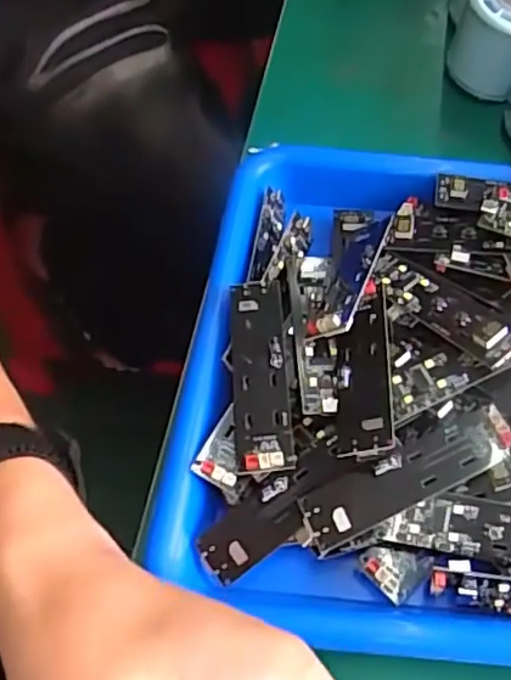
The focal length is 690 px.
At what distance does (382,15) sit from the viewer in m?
0.496

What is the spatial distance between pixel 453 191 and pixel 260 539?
8.00 inches

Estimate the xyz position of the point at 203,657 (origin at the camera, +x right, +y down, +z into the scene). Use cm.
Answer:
(-1.3, 8.7, 19.5)

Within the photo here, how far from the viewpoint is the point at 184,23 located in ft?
2.133

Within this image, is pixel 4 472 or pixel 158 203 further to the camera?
pixel 158 203

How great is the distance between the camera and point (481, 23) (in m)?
0.403

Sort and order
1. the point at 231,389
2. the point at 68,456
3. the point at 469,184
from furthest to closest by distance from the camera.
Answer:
the point at 469,184
the point at 231,389
the point at 68,456

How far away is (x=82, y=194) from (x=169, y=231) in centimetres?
9.1

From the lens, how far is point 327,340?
0.315 m

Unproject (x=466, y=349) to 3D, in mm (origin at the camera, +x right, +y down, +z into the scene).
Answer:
(92, 4, 293)

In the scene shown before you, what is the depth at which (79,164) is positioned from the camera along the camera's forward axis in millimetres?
654

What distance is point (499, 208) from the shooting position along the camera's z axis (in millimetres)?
331

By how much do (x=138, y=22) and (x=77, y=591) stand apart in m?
0.523

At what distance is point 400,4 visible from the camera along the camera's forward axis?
0.495 metres

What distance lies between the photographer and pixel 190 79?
60.6 cm

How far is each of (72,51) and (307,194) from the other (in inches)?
11.57

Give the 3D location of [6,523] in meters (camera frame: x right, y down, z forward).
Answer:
(-0.078, 0.059, 0.235)

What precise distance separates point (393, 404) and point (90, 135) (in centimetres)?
42.7

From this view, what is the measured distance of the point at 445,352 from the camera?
297mm

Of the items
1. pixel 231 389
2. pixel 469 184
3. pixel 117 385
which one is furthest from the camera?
pixel 117 385

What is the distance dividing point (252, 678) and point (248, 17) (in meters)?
0.574

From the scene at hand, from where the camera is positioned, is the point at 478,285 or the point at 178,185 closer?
the point at 478,285

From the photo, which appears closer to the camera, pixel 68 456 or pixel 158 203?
pixel 68 456
